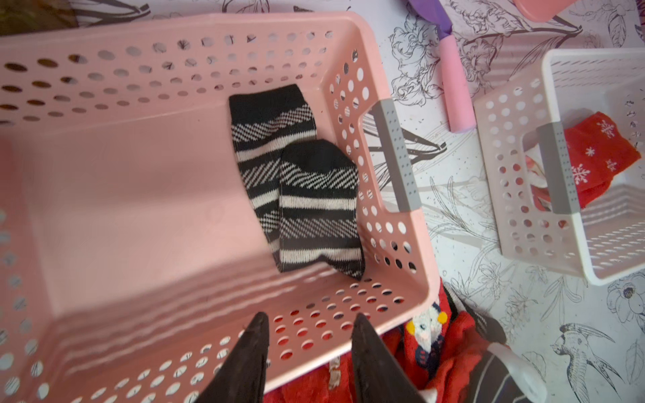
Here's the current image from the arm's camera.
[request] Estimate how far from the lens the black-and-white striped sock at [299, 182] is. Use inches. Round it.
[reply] 9 in
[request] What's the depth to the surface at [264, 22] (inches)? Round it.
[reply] 6 in
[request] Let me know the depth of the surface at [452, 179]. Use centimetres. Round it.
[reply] 28 cm
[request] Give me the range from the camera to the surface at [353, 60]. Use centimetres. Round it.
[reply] 18 cm
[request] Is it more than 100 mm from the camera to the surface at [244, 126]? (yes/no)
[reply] yes
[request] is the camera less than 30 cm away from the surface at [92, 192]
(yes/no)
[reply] yes
